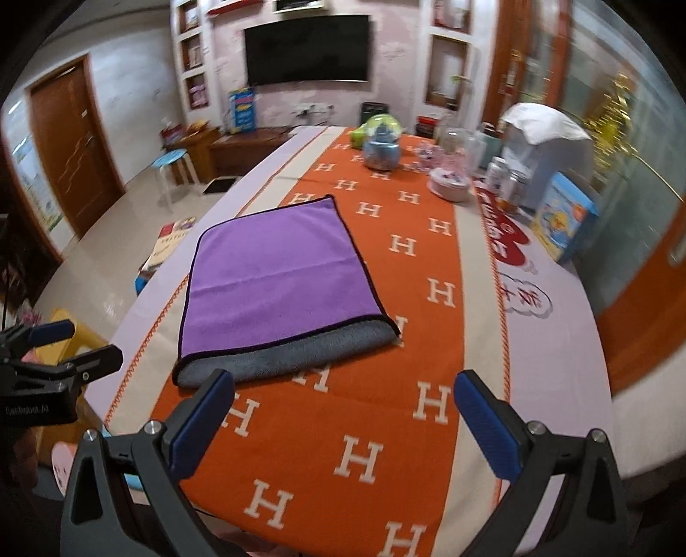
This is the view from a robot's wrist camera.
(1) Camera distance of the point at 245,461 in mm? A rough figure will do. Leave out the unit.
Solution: 235
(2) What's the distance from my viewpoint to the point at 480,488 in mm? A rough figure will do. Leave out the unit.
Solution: 210
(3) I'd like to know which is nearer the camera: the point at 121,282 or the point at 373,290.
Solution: point at 373,290
